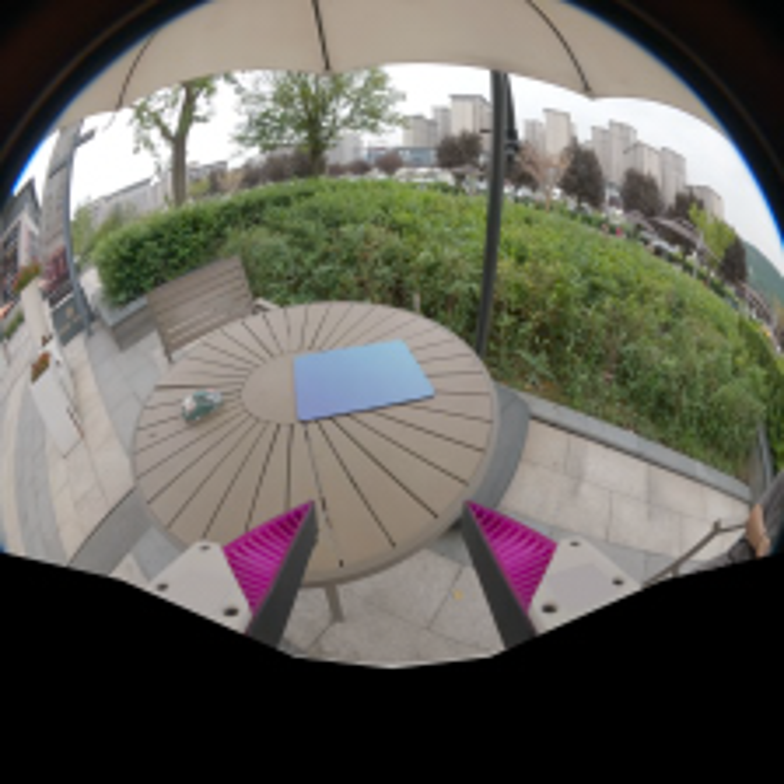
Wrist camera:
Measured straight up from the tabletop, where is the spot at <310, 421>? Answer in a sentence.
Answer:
Its height is 0.00 m.
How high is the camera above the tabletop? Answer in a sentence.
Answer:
It's 0.38 m up.
